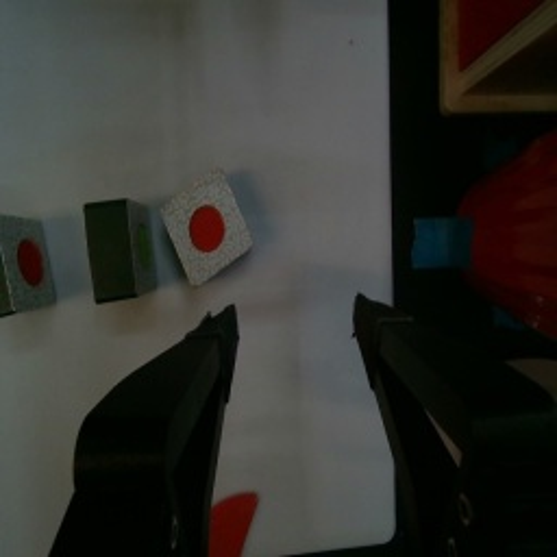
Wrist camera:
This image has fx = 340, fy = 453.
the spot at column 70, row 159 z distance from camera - 197mm.
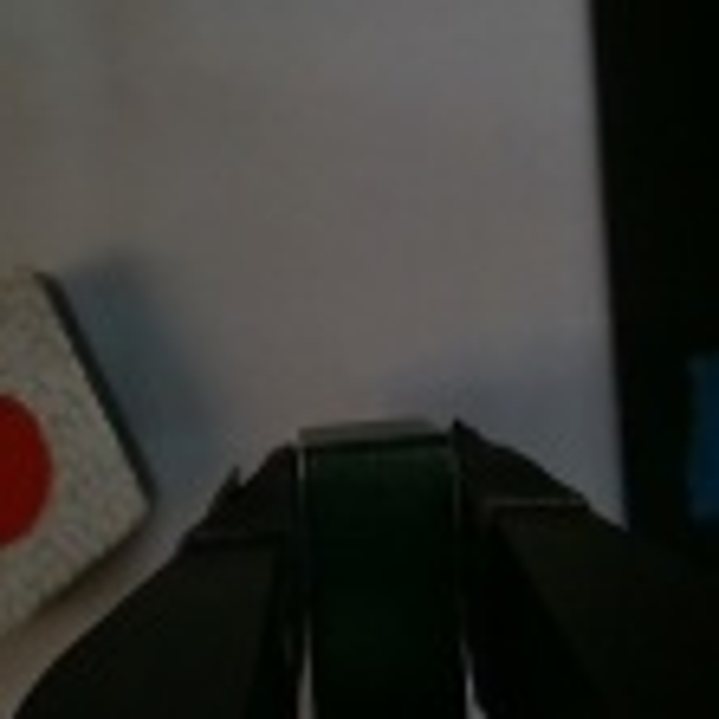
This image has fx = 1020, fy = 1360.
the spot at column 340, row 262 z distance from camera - 189mm.
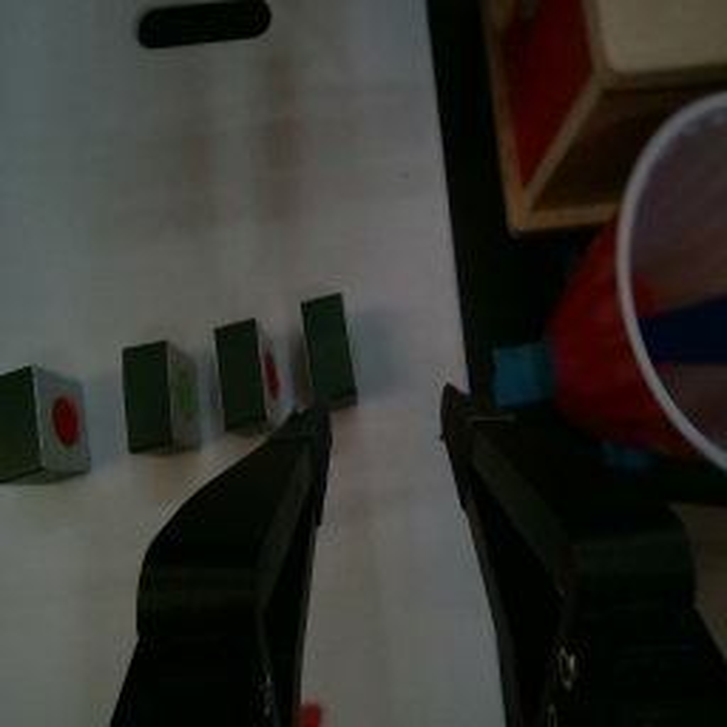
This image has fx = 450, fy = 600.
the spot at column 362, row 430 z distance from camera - 235mm.
